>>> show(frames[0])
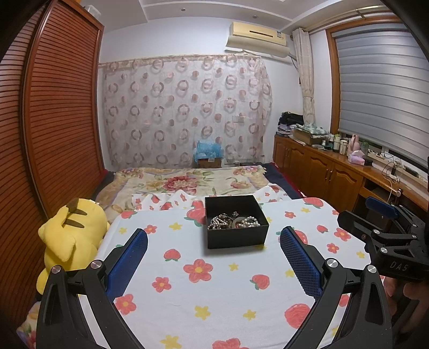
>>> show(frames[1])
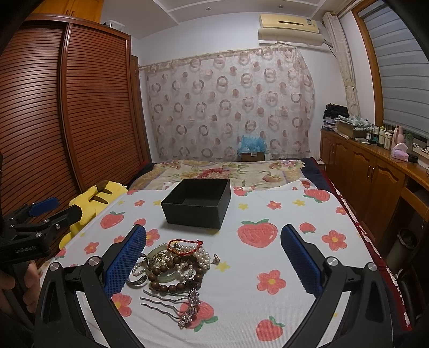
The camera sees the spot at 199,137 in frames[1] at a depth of 7.3 ft.
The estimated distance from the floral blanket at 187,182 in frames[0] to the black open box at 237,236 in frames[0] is 3.3 ft.
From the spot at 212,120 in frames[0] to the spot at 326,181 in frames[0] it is 5.1 ft.
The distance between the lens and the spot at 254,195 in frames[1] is 1.4 ft.
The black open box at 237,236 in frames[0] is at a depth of 1.1 ft.
